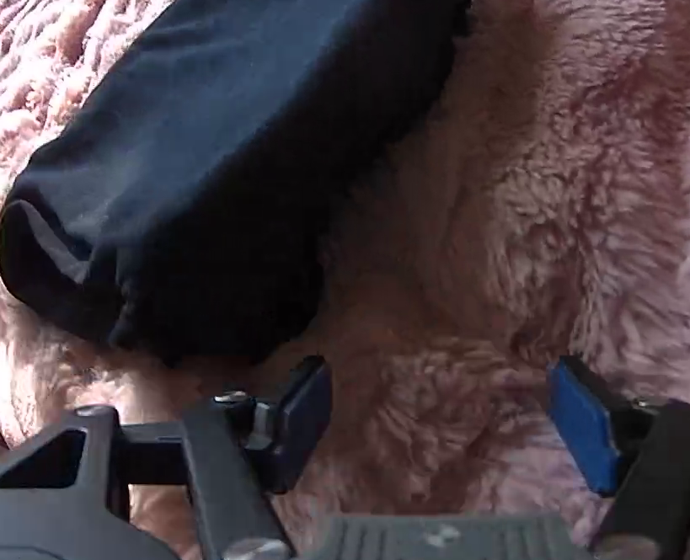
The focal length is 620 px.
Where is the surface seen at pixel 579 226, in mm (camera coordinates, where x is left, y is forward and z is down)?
(-66, 170, -15)

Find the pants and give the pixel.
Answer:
(233, 144)

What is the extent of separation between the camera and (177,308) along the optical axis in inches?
7.41

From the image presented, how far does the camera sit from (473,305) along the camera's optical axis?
179 millimetres

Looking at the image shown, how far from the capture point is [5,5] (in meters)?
0.885

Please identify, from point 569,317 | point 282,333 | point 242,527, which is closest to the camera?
point 242,527

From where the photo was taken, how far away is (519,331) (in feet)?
0.549

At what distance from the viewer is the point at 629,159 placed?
0.565ft

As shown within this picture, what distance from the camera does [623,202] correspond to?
0.548 feet

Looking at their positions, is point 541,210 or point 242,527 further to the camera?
point 541,210

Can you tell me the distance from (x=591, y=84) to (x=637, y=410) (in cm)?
14.3

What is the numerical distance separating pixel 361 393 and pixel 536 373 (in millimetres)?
50

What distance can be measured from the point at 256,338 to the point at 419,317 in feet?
0.175

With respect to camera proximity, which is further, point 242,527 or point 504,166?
point 504,166

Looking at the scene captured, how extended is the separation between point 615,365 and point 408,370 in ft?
0.186

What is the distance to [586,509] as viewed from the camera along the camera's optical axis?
0.118m

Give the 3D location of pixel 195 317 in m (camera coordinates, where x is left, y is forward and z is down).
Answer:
(0.046, 0.191, 0.012)

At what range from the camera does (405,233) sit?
0.675 ft
